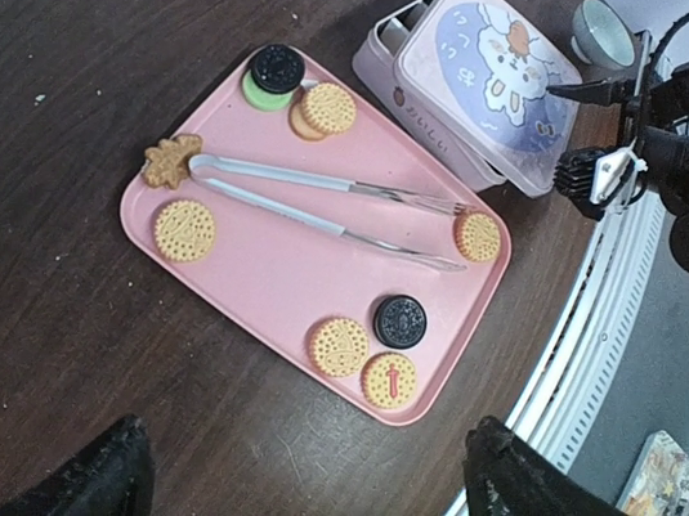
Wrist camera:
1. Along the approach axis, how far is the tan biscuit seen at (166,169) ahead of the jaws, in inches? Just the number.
9.5
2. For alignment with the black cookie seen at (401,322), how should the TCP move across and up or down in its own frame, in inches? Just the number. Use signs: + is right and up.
(3.0, -5.2)
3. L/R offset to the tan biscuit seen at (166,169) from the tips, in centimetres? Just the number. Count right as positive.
-10.9
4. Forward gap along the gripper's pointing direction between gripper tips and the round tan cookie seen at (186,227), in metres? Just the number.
0.225
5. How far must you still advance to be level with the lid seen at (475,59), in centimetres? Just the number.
32.0
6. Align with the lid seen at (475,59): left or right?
right
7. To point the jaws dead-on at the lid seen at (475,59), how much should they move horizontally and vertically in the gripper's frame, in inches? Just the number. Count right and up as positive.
(5.9, 2.9)
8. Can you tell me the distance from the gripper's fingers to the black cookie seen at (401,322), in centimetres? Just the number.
26.4
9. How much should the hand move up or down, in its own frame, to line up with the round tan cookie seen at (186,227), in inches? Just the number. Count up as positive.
-1.9
